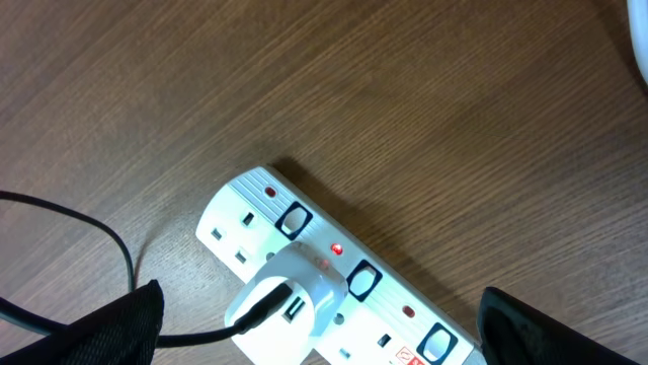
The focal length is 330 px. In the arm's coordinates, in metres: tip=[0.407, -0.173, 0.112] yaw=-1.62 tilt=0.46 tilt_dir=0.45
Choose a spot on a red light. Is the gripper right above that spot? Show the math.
Red light: pixel (336, 247)
Going straight down, the gripper lands at: (365, 231)
Gap right in the image ≈ -0.016 m
Gap up in the image ≈ -0.008 m
Image right, in the arm's axes = (cos(yaw), sin(yaw)) = (cos(-1.62), sin(-1.62)) = (-0.049, -0.999)
Image up, in the arm's axes = (-sin(yaw), cos(yaw)) = (0.999, -0.049)
Move = gap right · image right + gap up · image up = -0.016 · (-0.049, -0.999) + (-0.008) · (0.999, -0.049) = (-0.007, 0.016) m
Goal = tip + move = (0.407, -0.173) + (-0.007, 0.016) = (0.400, -0.157) m
Length of the move = √((-0.007)² + 0.016²) = 0.017 m
Lined up (within 0.02 m)? 0.017 < 0.02, so yes
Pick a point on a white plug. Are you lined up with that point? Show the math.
White plug: pixel (279, 343)
Going straight down, the gripper lands at: (365, 231)
Gap right in the image ≈ -0.037 m
Gap up in the image ≈ -0.049 m
Image right, in the arm's axes = (cos(yaw), sin(yaw)) = (cos(-1.62), sin(-1.62)) = (-0.049, -0.999)
Image up, in the arm's axes = (-sin(yaw), cos(yaw)) = (0.999, -0.049)
Move = gap right · image right + gap up · image up = -0.037 · (-0.049, -0.999) + (-0.049) · (0.999, -0.049) = (-0.047, 0.039) m
Goal = tip + move = (0.407, -0.173) + (-0.047, 0.039) = (0.360, -0.134) m
Length of the move = √((-0.047)² + 0.039²) = 0.061 m
Lined up (within 0.02 m)? 0.061 ≥ 0.02, so no
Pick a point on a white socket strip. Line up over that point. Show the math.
White socket strip: pixel (397, 331)
Going straight down, the gripper lands at: (365, 231)
Gap right in the image ≈ 0.021 m
Gap up in the image ≈ -0.052 m
Image right, in the arm's axes = (cos(yaw), sin(yaw)) = (cos(-1.62), sin(-1.62)) = (-0.049, -0.999)
Image up, in the arm's axes = (-sin(yaw), cos(yaw)) = (0.999, -0.049)
Move = gap right · image right + gap up · image up = 0.021 · (-0.049, -0.999) + (-0.052) · (0.999, -0.049) = (-0.053, -0.018) m
Goal = tip + move = (0.407, -0.173) + (-0.053, -0.018) = (0.354, -0.191) m
Length of the move = √((-0.053)² + (-0.018)²) = 0.056 m
Lined up before the move (within 0.02 m)? 0.056 ≥ 0.02, so no
